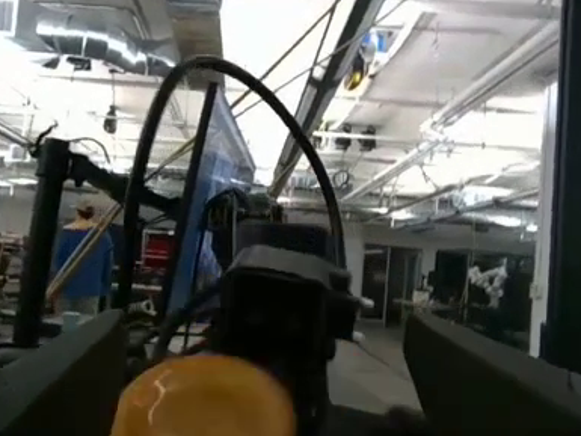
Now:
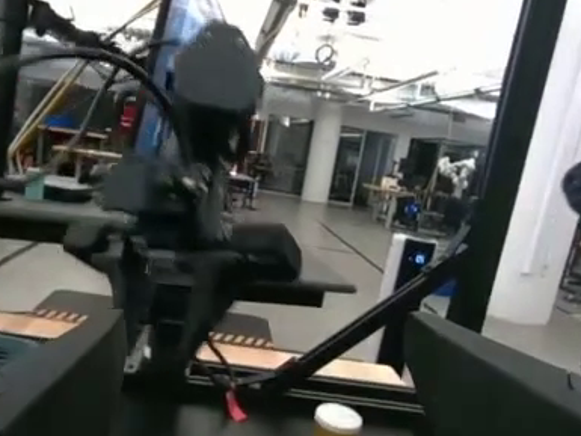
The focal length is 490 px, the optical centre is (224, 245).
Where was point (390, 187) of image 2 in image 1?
[422, 301]
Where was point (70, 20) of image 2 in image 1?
[107, 170]
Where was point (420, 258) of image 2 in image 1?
hidden
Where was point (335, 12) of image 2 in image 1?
[347, 141]
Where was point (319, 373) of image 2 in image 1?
out of view
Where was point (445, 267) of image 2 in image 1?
hidden
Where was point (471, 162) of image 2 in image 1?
[502, 270]
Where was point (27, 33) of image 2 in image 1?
[67, 185]
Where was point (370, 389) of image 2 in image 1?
out of view
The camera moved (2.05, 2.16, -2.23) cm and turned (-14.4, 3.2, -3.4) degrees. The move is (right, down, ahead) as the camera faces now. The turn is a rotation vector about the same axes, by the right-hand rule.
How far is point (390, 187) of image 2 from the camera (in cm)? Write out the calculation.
Same point in image 1: (422, 301)
Lens distortion: small
Corrected for the turn = (422, 301) rotated by (14.4, -3.2, 3.4) degrees = (391, 188)
Shift in x = 391 - 390 = 1 px, too small to triangulate
Estimated depth ~ 517.0 cm
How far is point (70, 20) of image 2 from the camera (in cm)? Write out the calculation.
Same point in image 1: (107, 170)
Lens distortion: small
Corrected for the turn = (107, 170) rotated by (14.4, -3.2, 3.4) degrees = (76, 25)
Shift in x = 76 - 70 = 6 px, too small to triangulate
Estimated depth ~ 94.5 cm
